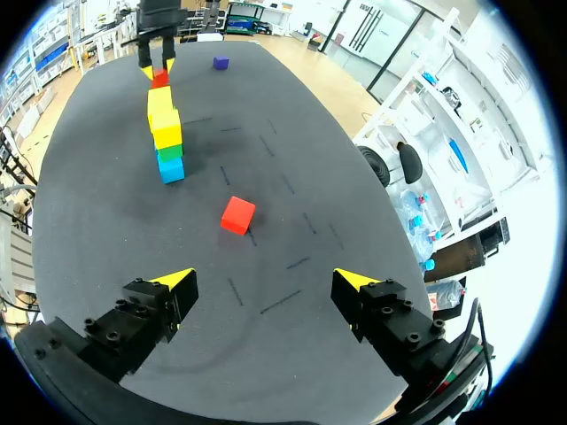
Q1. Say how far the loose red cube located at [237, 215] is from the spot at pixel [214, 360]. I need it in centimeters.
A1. 17.5 cm.

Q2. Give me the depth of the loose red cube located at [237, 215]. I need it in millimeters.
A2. 203 mm.

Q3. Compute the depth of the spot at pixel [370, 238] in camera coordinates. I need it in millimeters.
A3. 280 mm.

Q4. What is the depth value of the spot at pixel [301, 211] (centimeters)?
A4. 26.2 cm.

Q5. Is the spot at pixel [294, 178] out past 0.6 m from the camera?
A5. Nope.

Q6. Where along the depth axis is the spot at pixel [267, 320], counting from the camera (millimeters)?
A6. 189 mm.

